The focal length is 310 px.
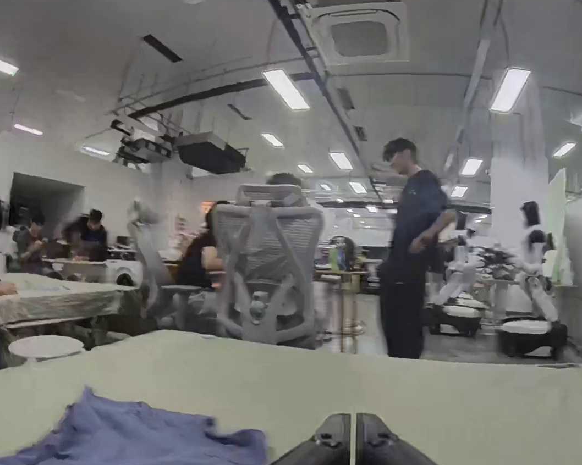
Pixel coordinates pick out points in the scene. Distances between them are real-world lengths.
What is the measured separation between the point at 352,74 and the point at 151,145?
488.5 centimetres

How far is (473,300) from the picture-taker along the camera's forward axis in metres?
3.598

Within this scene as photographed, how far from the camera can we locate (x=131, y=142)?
679.4cm

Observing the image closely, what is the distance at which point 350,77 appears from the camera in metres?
6.476

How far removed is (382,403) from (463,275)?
3426mm

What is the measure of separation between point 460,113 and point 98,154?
816.5cm

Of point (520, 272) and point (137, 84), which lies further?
point (137, 84)

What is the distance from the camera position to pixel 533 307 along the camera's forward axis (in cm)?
245.4

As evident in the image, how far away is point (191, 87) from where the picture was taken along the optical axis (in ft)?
21.180

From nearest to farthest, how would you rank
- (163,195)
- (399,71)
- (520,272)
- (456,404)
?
(456,404) → (520,272) → (399,71) → (163,195)

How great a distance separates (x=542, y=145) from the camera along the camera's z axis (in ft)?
15.385

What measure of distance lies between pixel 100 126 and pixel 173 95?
1802mm

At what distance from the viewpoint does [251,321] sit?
49.04 inches

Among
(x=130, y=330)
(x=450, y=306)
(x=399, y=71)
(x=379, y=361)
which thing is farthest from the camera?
(x=399, y=71)

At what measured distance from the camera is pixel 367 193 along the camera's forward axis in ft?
25.557

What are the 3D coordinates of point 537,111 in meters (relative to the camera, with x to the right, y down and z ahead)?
(4.779, -2.745, 4.762)

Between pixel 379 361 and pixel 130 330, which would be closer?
pixel 379 361

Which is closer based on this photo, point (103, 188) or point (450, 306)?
point (450, 306)

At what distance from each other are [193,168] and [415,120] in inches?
227.47

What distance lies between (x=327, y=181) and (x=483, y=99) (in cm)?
428.9

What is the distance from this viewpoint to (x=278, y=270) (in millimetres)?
1334

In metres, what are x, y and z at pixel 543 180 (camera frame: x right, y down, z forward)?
(4.696, -1.225, 4.620)

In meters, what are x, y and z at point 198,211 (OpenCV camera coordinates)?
(-2.369, -0.579, 7.891)
